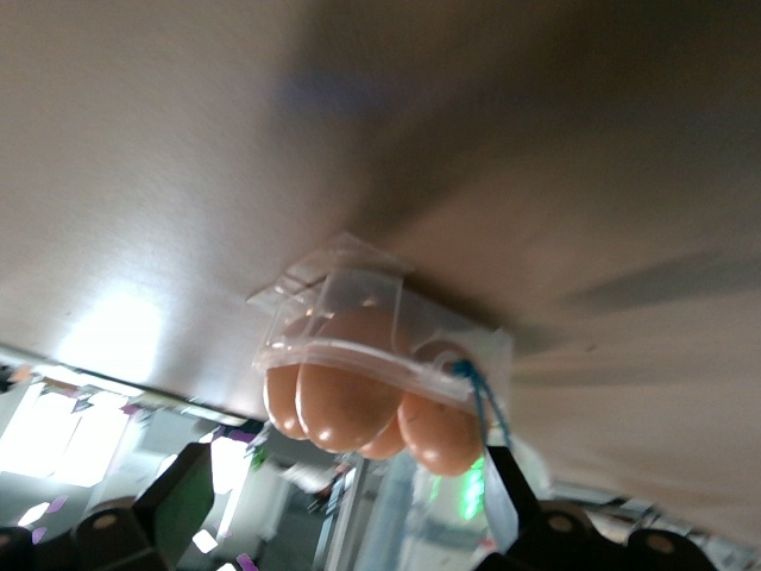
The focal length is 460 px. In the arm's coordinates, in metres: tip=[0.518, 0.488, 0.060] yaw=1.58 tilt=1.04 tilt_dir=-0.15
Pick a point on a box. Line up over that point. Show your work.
Box: at (357, 345)
Where the gripper would land: (359, 430)
Gap right in the picture ≈ -0.008 m
Gap up in the picture ≈ 0.015 m
Picture right, in the arm's axes = (cos(yaw), sin(yaw)) = (cos(1.58), sin(1.58)) = (-0.009, 1.000)
Picture up, in the arm's axes = (-sin(yaw), cos(yaw)) = (-1.000, -0.009)
Move = gap right × picture right + gap up × picture up = -0.008 × (-0.009, 1.000) + 0.015 × (-1.000, -0.009) = (-0.015, -0.008) m
Goal = tip + move = (0.518, 0.488) + (-0.015, -0.008) = (0.503, 0.480) m
Length of the move = √((-0.015)² + (-0.008)²) = 0.017 m
Lined up before moving (within 0.02 m)? 0.017 < 0.02, so yes
